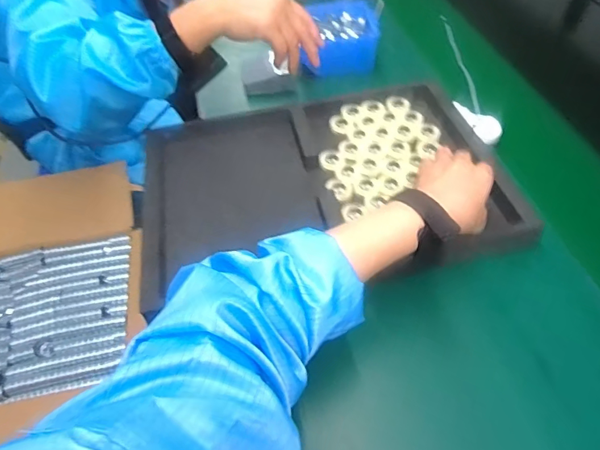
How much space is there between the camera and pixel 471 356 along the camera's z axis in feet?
1.375

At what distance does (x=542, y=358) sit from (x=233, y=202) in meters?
0.367

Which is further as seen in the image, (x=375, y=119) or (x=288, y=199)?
(x=375, y=119)

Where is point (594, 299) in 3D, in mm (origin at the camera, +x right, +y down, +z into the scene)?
(294, 75, 435)

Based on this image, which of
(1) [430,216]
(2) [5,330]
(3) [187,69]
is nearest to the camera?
(1) [430,216]

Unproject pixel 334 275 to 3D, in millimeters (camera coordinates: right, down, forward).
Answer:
(26, 38, 324)

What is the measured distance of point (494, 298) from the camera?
43.8 cm

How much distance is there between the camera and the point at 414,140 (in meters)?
0.564

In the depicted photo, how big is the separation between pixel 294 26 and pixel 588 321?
1.486ft

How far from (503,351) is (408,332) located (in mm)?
90

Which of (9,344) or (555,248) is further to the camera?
(9,344)

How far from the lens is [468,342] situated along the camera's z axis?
1.391 ft

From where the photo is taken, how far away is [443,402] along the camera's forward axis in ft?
1.333

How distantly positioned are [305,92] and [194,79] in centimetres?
17.8

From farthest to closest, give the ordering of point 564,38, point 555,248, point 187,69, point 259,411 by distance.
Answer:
1. point 564,38
2. point 187,69
3. point 555,248
4. point 259,411

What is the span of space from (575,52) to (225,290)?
1.516 metres

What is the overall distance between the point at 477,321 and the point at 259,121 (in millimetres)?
372

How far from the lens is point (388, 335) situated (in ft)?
1.414

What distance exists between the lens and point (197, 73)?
56.0 centimetres

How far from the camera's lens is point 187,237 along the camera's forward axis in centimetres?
50.1

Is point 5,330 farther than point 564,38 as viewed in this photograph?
No

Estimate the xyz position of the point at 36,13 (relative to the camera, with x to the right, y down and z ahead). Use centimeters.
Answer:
(-32.6, -26.2, 53.9)

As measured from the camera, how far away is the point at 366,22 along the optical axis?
695 mm
